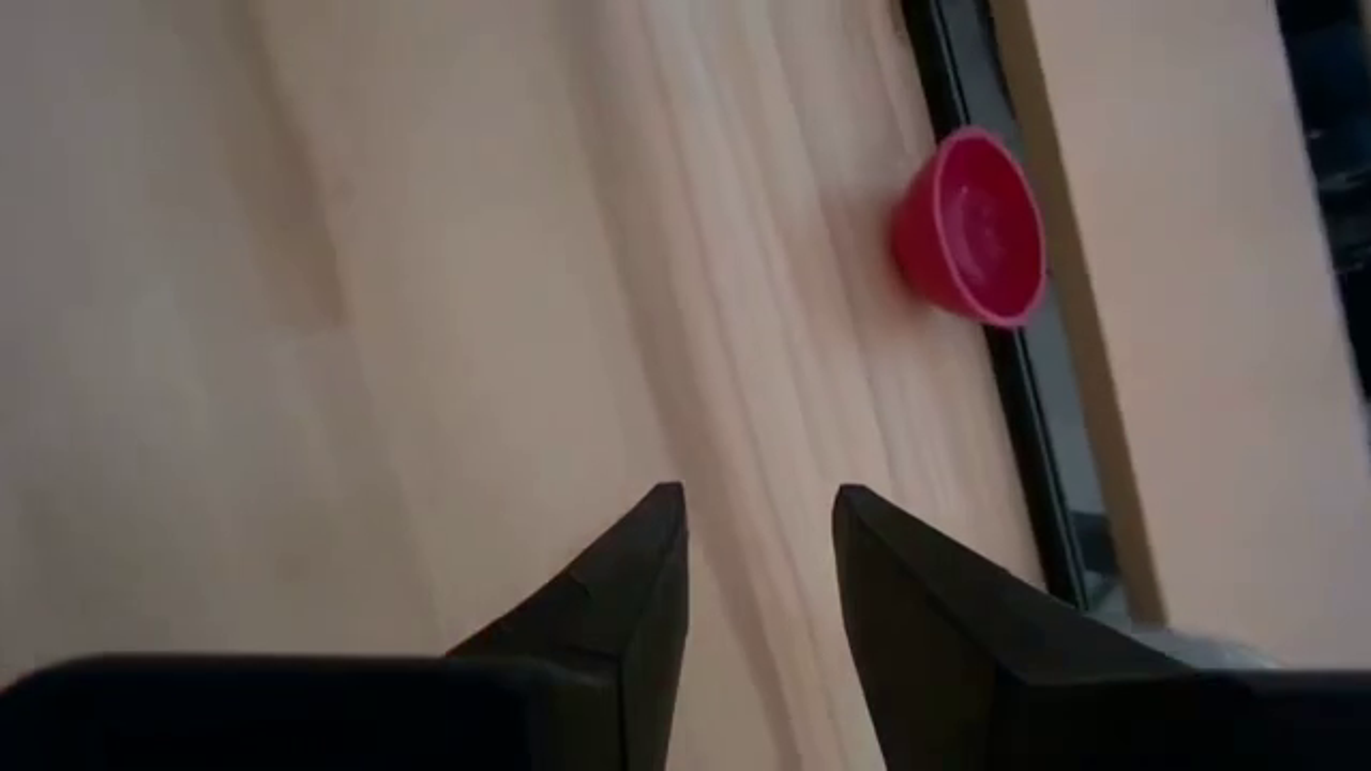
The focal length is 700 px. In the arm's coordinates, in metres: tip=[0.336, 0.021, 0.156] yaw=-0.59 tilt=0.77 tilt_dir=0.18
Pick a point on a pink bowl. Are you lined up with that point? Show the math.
Pink bowl: pixel (975, 223)
Going straight down, the gripper lands at: (450, 497)
Offset right in the image ≈ 0.309 m
Offset up in the image ≈ 0.170 m
Image right, in the arm's axes = (cos(yaw), sin(yaw)) = (cos(-0.59), sin(-0.59)) = (0.831, -0.556)
Image up, in the arm's axes = (-sin(yaw), cos(yaw)) = (0.556, 0.831)
Move = offset right * image right + offset up * image up = 0.309 * (0.831, -0.556) + 0.170 * (0.556, 0.831) = (0.351, -0.031) m
Target = tip + move = (0.336, 0.021) + (0.351, -0.031) = (0.687, -0.010) m
Distance to move = sqrt(0.351^2 + (-0.031)^2) = 0.352 m
Lined up (within 0.02 m)? 0.352 >= 0.02, so no
